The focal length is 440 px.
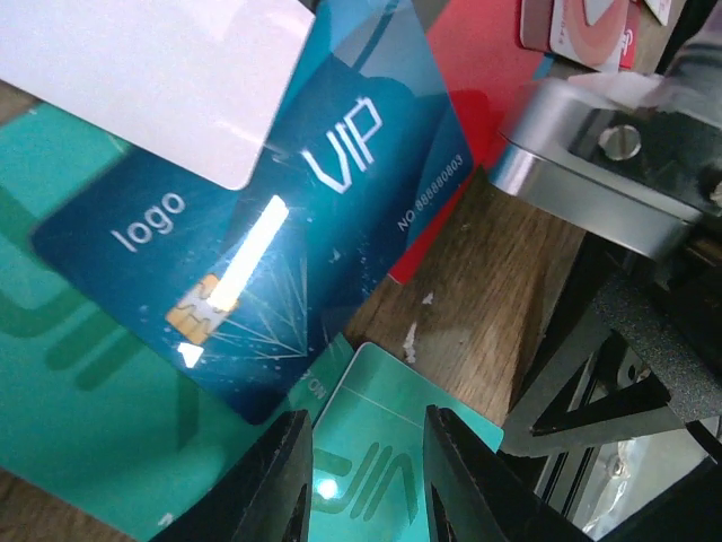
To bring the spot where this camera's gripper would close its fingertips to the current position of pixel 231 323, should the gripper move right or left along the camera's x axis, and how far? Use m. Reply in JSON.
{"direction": "left", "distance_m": 0.025}

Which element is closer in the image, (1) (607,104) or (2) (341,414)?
(1) (607,104)

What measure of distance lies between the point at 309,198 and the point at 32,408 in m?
0.056

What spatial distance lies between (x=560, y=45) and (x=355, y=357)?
0.109 metres

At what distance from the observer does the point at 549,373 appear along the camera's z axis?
152 mm

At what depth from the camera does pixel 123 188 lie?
0.066m

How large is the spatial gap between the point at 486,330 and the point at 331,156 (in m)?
0.081

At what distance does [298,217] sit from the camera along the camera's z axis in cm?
8.6

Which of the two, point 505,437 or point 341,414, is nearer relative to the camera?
point 341,414

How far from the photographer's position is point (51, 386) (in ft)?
0.214

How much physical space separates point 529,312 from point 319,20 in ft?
0.387

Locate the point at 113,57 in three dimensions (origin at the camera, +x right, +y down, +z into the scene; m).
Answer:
(-0.035, -0.030, 0.061)

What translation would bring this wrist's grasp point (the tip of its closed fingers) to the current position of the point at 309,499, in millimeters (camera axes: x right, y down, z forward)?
(-13, 17, 5)

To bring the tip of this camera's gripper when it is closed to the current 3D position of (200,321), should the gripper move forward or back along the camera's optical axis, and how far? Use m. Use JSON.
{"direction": "back", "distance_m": 0.017}

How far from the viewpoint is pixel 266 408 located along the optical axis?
91mm

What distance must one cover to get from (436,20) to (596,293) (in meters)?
0.093

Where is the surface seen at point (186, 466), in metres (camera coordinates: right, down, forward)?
(-0.034, 0.036, 0.082)

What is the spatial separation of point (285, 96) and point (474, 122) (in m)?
0.057

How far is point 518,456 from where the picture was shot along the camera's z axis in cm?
18.1

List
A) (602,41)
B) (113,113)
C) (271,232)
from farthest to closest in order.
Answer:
1. (602,41)
2. (271,232)
3. (113,113)

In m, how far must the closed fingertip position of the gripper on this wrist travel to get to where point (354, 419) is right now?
0.013

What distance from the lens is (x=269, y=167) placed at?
0.262ft

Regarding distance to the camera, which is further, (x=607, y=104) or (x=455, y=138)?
(x=455, y=138)

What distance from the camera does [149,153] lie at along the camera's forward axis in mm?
67

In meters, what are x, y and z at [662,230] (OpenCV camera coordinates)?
(0.055, -0.008, 0.081)

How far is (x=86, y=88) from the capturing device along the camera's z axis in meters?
0.060

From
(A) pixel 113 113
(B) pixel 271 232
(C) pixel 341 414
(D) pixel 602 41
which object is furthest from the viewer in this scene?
(D) pixel 602 41
